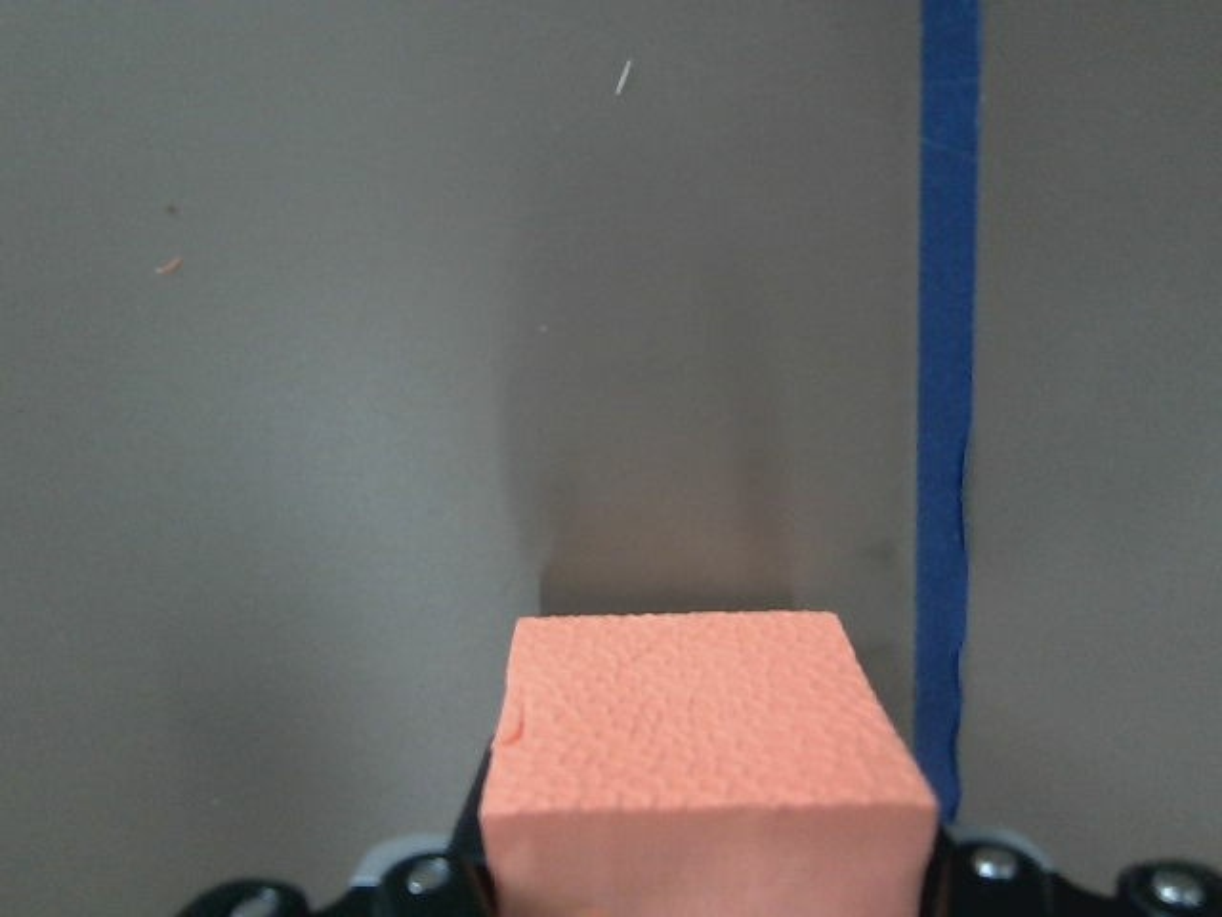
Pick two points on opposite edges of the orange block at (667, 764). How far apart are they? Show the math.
Actual size ≈ 5.7 cm
Opposite edges: (491, 764), (913, 764)
Size in the image = 913 − 491 = 422 px
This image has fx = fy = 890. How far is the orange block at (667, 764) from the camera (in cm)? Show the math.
Depth = focal length × actual size ÷ size in the image = 890 × 5.7 ÷ 422 = 12.0 cm
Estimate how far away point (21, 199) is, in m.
0.16
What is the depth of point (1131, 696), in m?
0.17
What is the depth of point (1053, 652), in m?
0.17
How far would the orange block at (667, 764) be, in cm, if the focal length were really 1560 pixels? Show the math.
Depth = focal length × actual size ÷ size in the image = 1560 × 5.7 ÷ 422 = 21.1 cm
